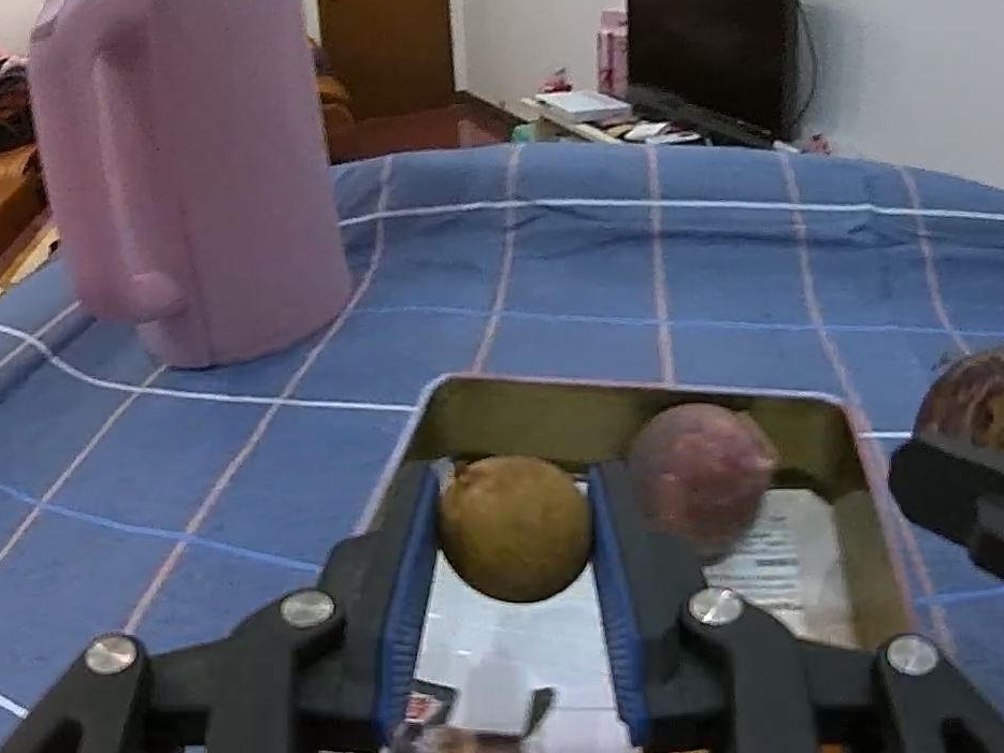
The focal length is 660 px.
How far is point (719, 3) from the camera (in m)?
1.59
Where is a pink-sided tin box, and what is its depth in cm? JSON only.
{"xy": [640, 393], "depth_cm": 22.4}
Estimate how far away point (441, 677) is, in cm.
17.4
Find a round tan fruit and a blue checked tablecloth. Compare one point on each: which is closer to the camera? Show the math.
Round tan fruit: pixel (516, 536), depth ≈ 10.2 cm
Blue checked tablecloth: pixel (640, 273), depth ≈ 38.0 cm
Depths: 10.2 < 38.0
Answer: round tan fruit
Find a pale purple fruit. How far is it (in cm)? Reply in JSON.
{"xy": [704, 482], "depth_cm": 18.9}
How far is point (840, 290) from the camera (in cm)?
35.6
